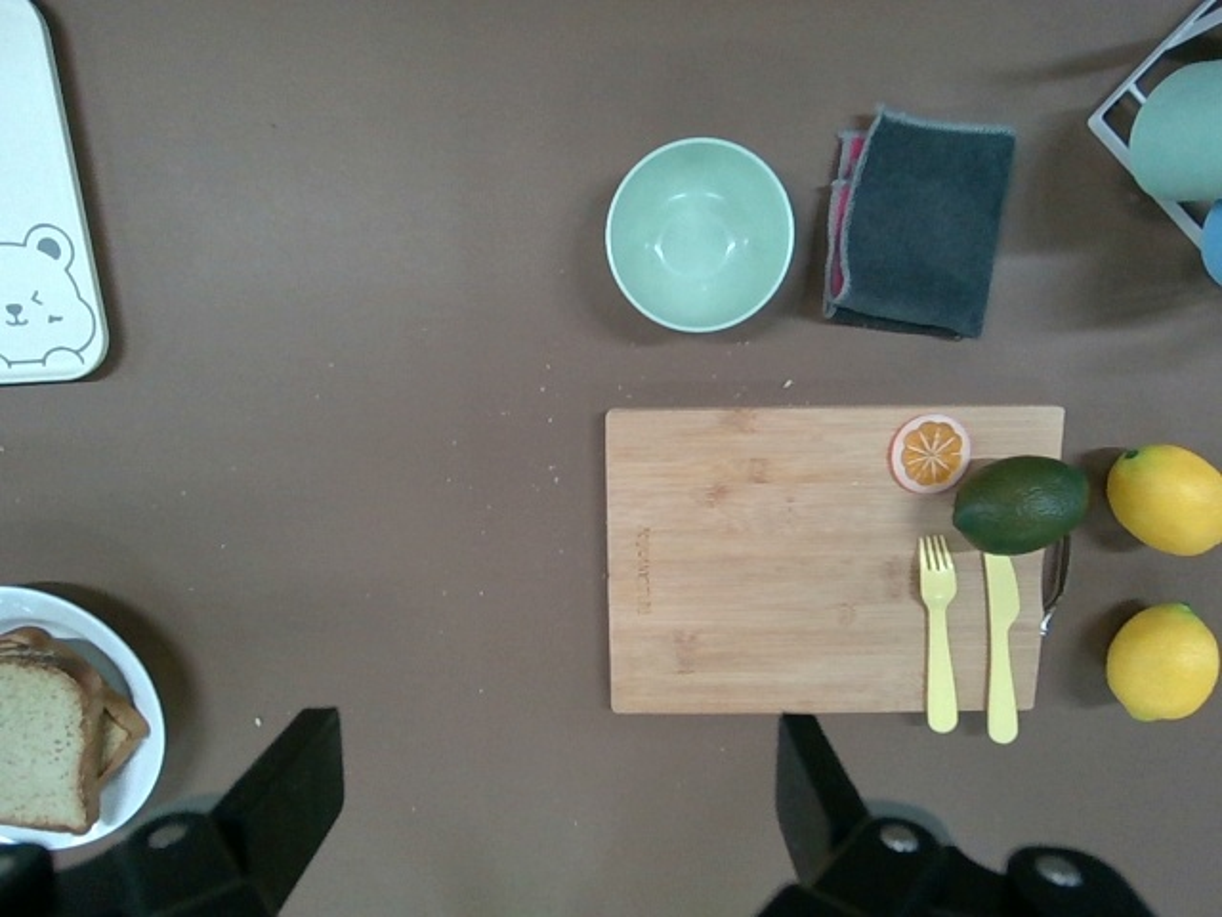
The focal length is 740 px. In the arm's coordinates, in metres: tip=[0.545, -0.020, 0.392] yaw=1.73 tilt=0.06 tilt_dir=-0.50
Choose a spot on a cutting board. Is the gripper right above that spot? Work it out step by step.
Cutting board: pixel (766, 597)
Where the gripper would land: (615, 458)
Error right in the image ≈ 0.112 m
Error up in the image ≈ -0.107 m
Image right, in the arm's axes = (cos(yaw), sin(yaw)) = (cos(1.73), sin(1.73)) = (-0.159, 0.987)
Image up, in the arm's axes = (-sin(yaw), cos(yaw)) = (-0.987, -0.159)
Move = error right × image right + error up × image up = 0.112 × (-0.159, 0.987) + (-0.107) × (-0.987, -0.159) = (0.088, 0.128) m
New position = tip + move = (0.545, -0.020) + (0.088, 0.128) = (0.633, 0.108) m
Distance to move = √(0.088² + 0.128²) = 0.155 m
Lined up (within 0.02 m)? 0.155 ≥ 0.02, so no
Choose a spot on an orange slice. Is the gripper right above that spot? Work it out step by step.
Orange slice: pixel (930, 447)
Where the gripper would land: (615, 458)
Error right in the image ≈ 0.226 m
Error up in the image ≈ 0.006 m
Image right, in the arm's axes = (cos(yaw), sin(yaw)) = (cos(1.73), sin(1.73)) = (-0.159, 0.987)
Image up, in the arm's axes = (-sin(yaw), cos(yaw)) = (-0.987, -0.159)
Move = error right × image right + error up × image up = 0.226 × (-0.159, 0.987) + 0.006 × (-0.987, -0.159) = (-0.042, 0.222) m
New position = tip + move = (0.545, -0.020) + (-0.042, 0.222) = (0.503, 0.202) m
Distance to move = √((-0.042)² + 0.222²) = 0.226 m
Lined up (within 0.02 m)? 0.226 ≥ 0.02, so no
